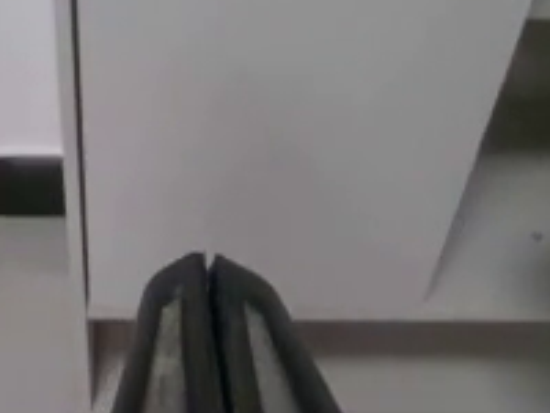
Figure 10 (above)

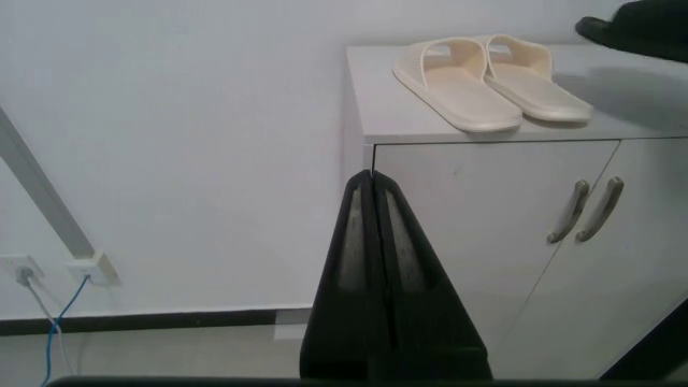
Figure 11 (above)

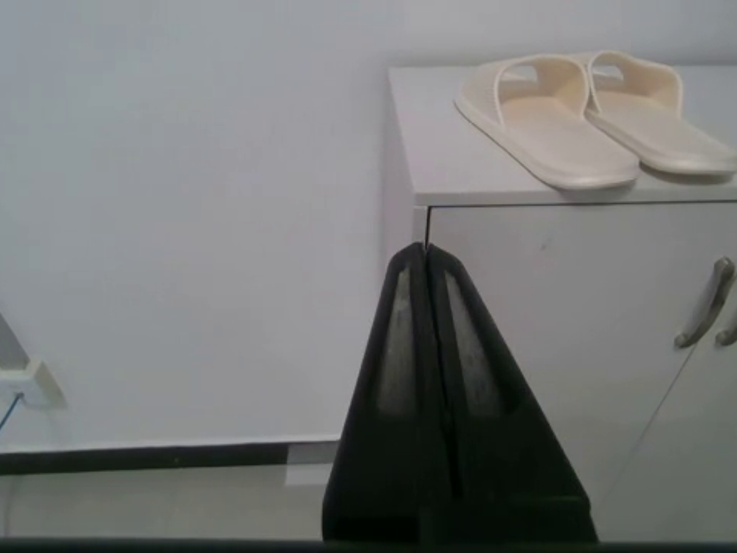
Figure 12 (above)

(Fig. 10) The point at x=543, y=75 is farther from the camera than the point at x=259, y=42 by 30.9 centimetres.
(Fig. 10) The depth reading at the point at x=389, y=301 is 59.7 centimetres.
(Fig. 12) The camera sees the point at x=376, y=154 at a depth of 53.7 centimetres.
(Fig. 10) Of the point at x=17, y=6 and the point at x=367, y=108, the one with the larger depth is the point at x=17, y=6.
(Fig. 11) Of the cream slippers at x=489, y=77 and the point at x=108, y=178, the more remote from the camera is the point at x=108, y=178.
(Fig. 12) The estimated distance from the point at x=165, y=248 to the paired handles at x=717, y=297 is 54.8 centimetres.
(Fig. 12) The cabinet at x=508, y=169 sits 30.6 centimetres from the camera.
